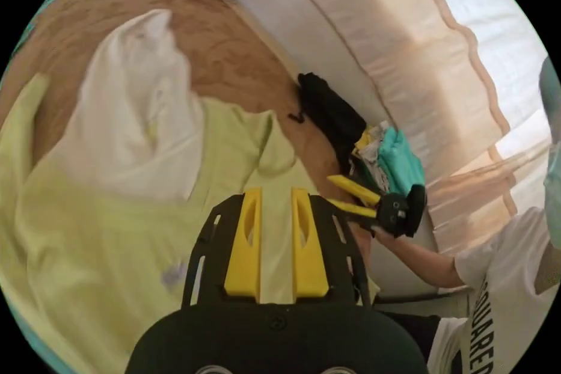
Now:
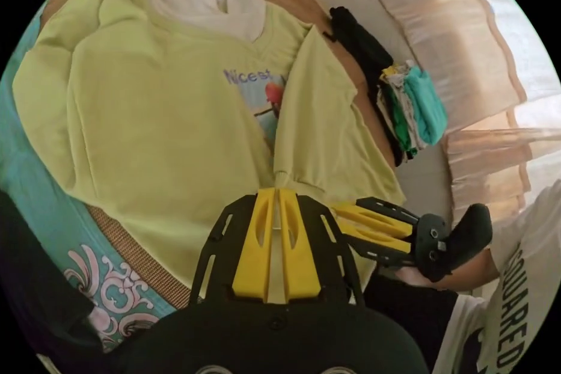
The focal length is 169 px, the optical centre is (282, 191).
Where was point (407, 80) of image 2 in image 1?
[382, 153]
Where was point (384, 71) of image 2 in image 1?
[357, 144]
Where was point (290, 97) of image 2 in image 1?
hidden
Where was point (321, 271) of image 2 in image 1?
on the gripper
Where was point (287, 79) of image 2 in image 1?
hidden
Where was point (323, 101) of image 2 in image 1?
[285, 245]
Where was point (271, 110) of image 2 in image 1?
hidden
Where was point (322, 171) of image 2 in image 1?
hidden
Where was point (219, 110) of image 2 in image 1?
hidden
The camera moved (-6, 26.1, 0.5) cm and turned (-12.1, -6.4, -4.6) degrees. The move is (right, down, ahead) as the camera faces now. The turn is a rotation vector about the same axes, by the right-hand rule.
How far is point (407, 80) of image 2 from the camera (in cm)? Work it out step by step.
Same point in image 1: (382, 153)
Lens distortion: too large to triangulate
Estimated depth ≈ 55.3 cm
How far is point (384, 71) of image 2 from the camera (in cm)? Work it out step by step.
Same point in image 1: (357, 144)
Lens distortion: too large to triangulate
Estimated depth ≈ 61.3 cm
